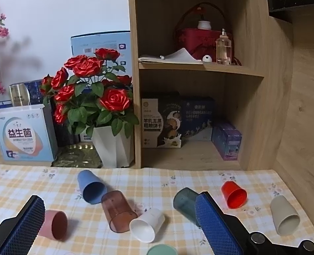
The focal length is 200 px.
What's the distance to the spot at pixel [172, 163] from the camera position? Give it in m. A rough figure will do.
0.79m
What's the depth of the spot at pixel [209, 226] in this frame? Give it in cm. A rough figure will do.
9cm
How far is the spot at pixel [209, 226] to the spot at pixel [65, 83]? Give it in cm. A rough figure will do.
59cm
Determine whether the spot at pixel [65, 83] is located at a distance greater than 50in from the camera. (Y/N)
N
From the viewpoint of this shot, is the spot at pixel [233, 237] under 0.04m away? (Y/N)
N
